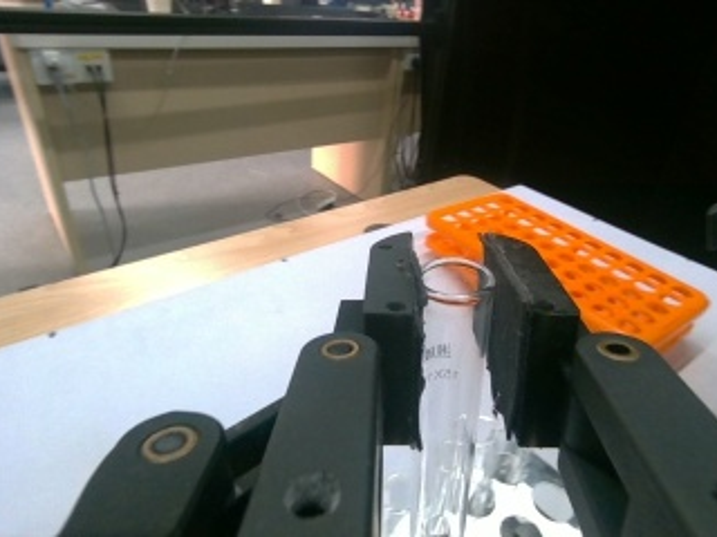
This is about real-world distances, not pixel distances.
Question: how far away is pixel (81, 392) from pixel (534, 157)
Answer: The distance is about 1308 millimetres.

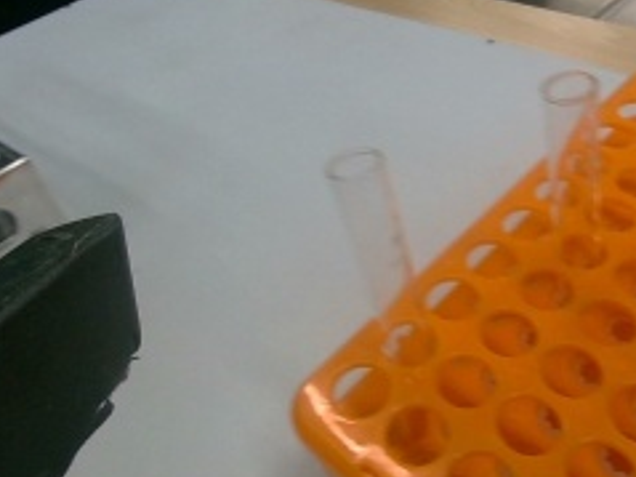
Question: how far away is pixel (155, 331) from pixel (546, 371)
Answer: The distance is about 177 millimetres.

